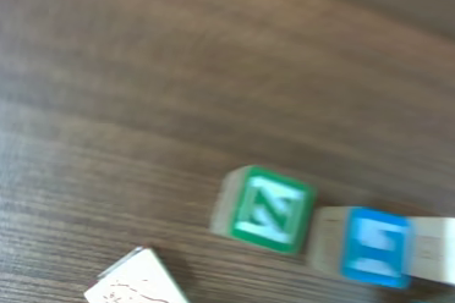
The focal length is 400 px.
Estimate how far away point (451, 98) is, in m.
0.228
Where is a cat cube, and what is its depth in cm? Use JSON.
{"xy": [267, 200], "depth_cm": 16.3}
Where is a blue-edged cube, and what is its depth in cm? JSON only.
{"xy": [361, 236], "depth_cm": 16.9}
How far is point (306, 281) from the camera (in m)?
0.199
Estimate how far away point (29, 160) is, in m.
0.181
